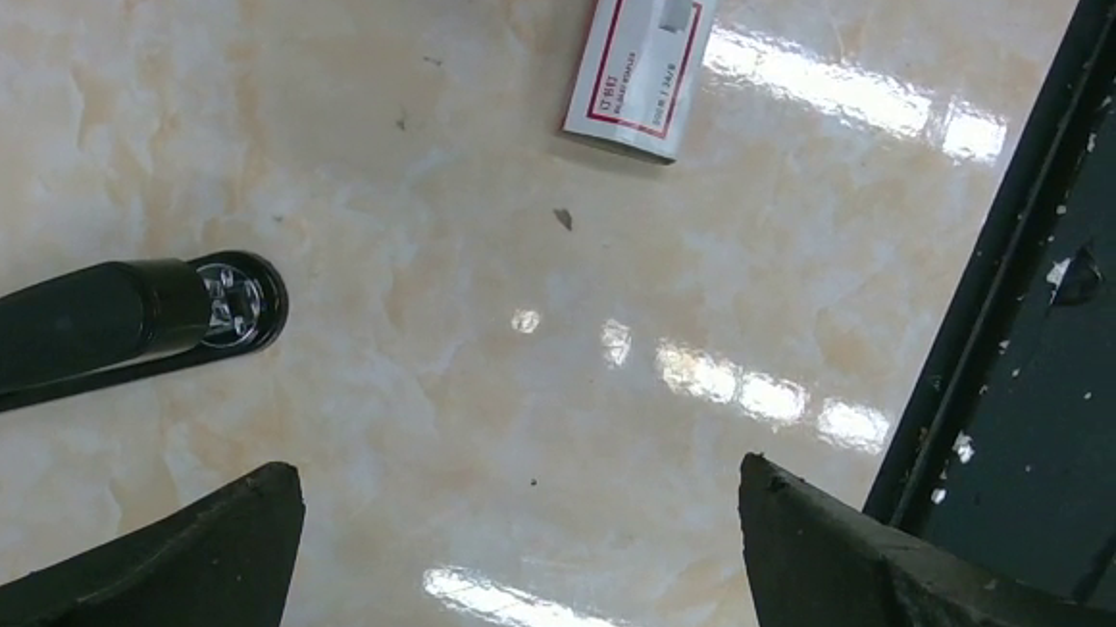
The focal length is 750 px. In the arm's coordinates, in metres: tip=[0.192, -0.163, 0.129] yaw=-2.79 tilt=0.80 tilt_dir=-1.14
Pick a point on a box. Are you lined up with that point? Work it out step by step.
Box: pixel (635, 85)
Spot straight below the gripper: (546, 413)
Offset right in the image ≈ 0.029 m
Offset up in the image ≈ 0.105 m
Image right, in the arm's axes = (cos(yaw), sin(yaw)) = (cos(-2.79), sin(-2.79)) = (-0.939, -0.344)
Image up, in the arm's axes = (-sin(yaw), cos(yaw)) = (0.344, -0.939)
Move = offset right × image right + offset up × image up = 0.029 × (-0.939, -0.344) + 0.105 × (0.344, -0.939) = (0.009, -0.109) m
Goal = tip + move = (0.192, -0.163) + (0.009, -0.109) = (0.201, -0.272) m
Distance to move = √(0.009² + (-0.109)²) = 0.109 m
Lined up (within 0.02 m)? 0.109 ≥ 0.02, so no
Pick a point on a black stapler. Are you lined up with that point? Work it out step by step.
Black stapler: pixel (112, 324)
Spot straight below the gripper: (546, 413)
Offset right in the image ≈ -0.112 m
Offset up in the image ≈ 0.032 m
Image right, in the arm's axes = (cos(yaw), sin(yaw)) = (cos(-2.79), sin(-2.79)) = (-0.939, -0.344)
Image up, in the arm's axes = (-sin(yaw), cos(yaw)) = (0.344, -0.939)
Move = offset right × image right + offset up × image up = -0.112 × (-0.939, -0.344) + 0.032 × (0.344, -0.939) = (0.116, 0.008) m
Goal = tip + move = (0.192, -0.163) + (0.116, 0.008) = (0.308, -0.155) m
Distance to move = √(0.116² + 0.008²) = 0.116 m
Lined up (within 0.02 m)? 0.116 ≥ 0.02, so no
